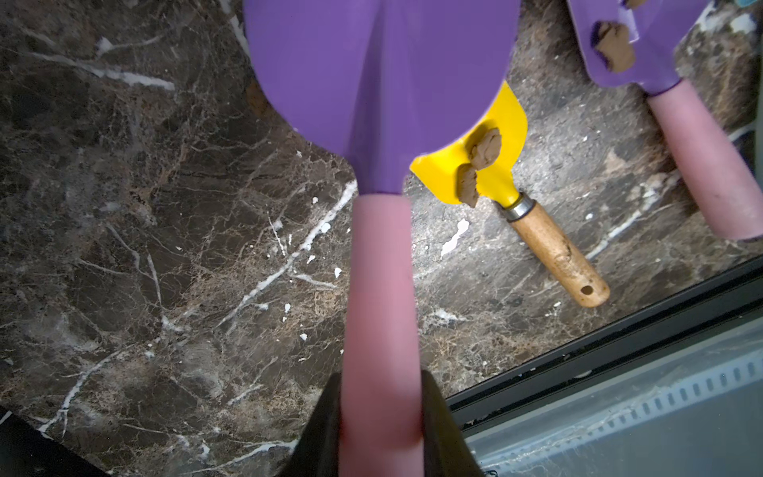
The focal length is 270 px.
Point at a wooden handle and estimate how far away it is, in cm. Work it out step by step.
Pixel: (536, 227)
Opposite edges: (525, 215), (601, 304)
Apparent span = √((601 - 525)² + (304 - 215)²) = 117 px
True span ≈ 7.7 cm
Distance = focal length · true span / apparent span = 270 · 7.7 / 117 = 17.8 cm
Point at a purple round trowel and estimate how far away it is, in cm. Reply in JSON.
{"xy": [380, 75], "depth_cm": 7.3}
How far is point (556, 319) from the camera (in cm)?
22.5
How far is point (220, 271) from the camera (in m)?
0.213
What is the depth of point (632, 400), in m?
0.251
